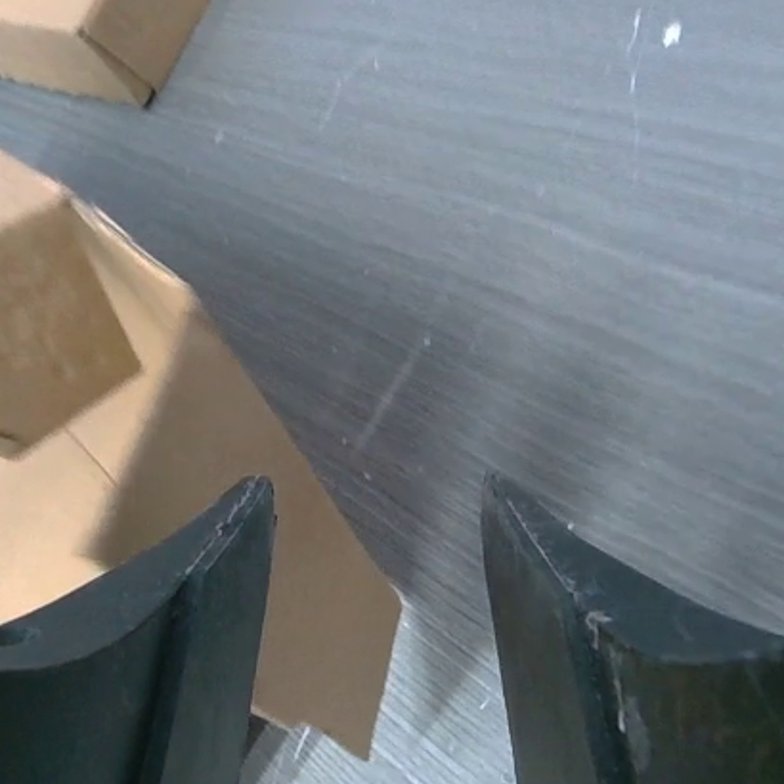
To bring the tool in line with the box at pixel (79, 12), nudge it left.
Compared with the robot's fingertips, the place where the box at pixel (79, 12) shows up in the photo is higher.
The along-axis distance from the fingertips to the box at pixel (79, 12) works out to 39.5 cm.
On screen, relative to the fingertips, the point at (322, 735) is lower.
